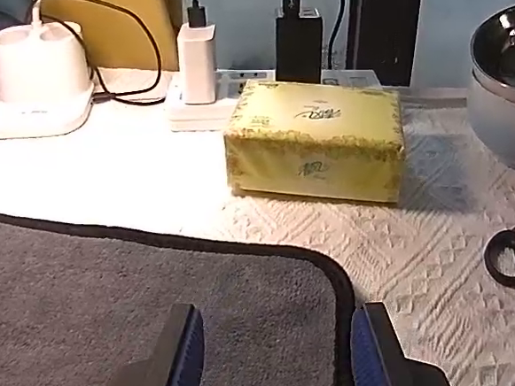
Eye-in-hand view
Q: Work out the camera-relative left/right, up/down and forward/back move that takes the yellow tissue box @ 320,141 to the spot where the lamp @ 40,65 is. (in centimetres) Count right and up and forward as positive.
A: (-24.3, +7.7, +10.2)
Q: Would a finger opening of 8.1 centimeters be wide enough for the yellow tissue box @ 320,141?
A: no
